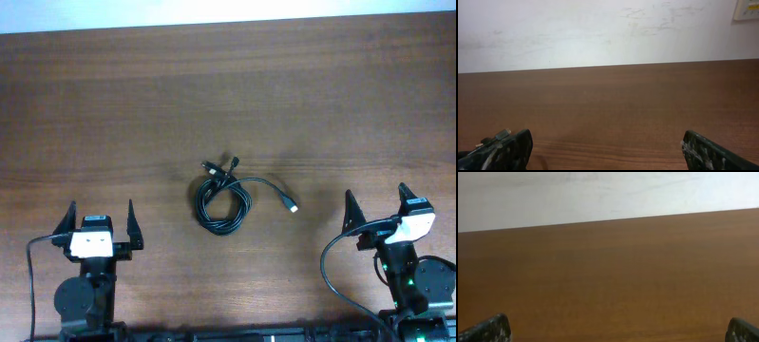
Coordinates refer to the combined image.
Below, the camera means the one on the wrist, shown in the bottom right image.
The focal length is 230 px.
Pixel x=537, y=288 is how far from pixel x=512, y=333? Answer in cm.
Answer: 9.6 cm
From where this photo was taken, how far away is pixel x=537, y=288? Answer in cm.
Answer: 41.5 cm
Which sits in front relative to the camera, pixel x=698, y=271 or pixel x=531, y=261?
Answer: pixel x=698, y=271
Which is nearer to the camera, would you say: pixel x=485, y=266 or pixel x=648, y=291?
Answer: pixel x=648, y=291
how far away is pixel x=512, y=333 from the camera in this shot
Answer in cm.
Answer: 33.5 cm
